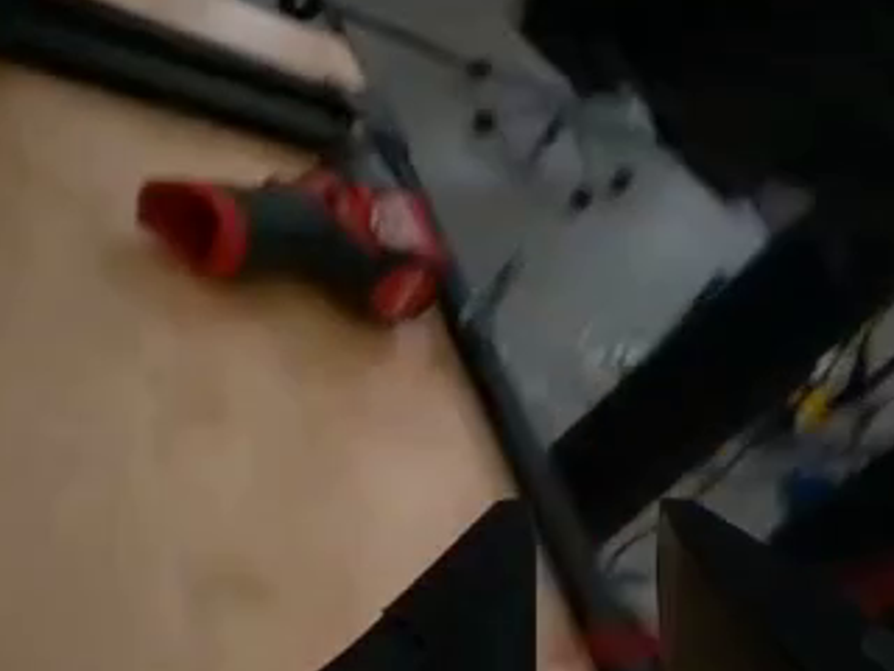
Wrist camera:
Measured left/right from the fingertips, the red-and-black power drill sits 118 mm to the left.
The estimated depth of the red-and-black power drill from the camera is 522 mm.
